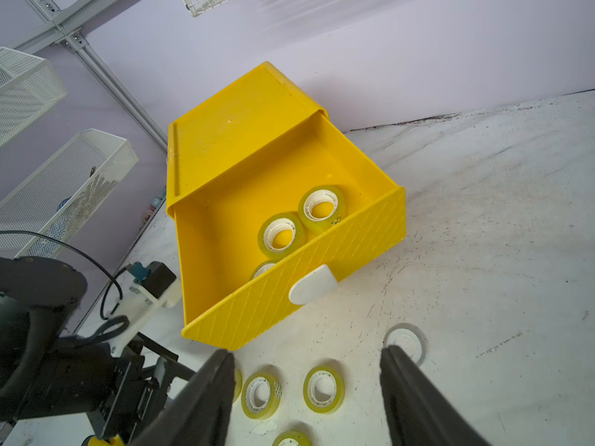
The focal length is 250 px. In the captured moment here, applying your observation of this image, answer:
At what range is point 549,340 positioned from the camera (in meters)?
0.255

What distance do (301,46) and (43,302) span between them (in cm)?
50.0

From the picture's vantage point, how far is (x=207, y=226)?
0.306 metres

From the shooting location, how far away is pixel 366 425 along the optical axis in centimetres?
27.8

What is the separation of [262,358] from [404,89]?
50.5cm

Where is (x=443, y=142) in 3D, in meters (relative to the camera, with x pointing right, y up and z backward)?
(0.272, 0.140, -0.453)

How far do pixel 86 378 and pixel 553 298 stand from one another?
481 millimetres

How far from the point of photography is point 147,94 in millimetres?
689

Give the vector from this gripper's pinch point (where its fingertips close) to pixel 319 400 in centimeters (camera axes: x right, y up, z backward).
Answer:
(2.4, -15.2, -21.0)

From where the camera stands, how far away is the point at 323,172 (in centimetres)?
29.8

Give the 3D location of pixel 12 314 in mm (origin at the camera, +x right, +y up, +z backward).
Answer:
(-195, -59, -179)

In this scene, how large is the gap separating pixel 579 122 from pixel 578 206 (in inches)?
6.23

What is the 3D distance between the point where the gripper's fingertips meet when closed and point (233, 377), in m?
0.027

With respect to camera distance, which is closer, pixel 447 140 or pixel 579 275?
pixel 579 275

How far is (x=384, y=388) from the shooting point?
9.1 centimetres

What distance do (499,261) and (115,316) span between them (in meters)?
0.458

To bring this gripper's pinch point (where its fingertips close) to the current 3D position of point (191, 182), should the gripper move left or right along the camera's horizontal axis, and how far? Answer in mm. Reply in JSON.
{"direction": "left", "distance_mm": 117}

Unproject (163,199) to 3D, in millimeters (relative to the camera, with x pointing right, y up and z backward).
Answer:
(-418, 70, -791)

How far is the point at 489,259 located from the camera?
31.8 cm

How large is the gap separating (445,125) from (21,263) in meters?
0.607

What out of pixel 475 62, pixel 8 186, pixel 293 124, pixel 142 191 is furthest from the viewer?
pixel 142 191

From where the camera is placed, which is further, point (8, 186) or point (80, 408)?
point (8, 186)

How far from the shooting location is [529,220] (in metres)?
0.324

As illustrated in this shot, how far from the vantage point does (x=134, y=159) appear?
61.8 cm

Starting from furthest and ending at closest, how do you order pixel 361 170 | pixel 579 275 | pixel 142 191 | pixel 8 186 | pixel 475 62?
pixel 142 191, pixel 8 186, pixel 475 62, pixel 579 275, pixel 361 170

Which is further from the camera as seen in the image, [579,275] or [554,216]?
[554,216]

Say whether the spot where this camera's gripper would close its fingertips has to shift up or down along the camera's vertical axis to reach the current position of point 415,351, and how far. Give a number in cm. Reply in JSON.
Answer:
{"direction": "down", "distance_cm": 9.1}
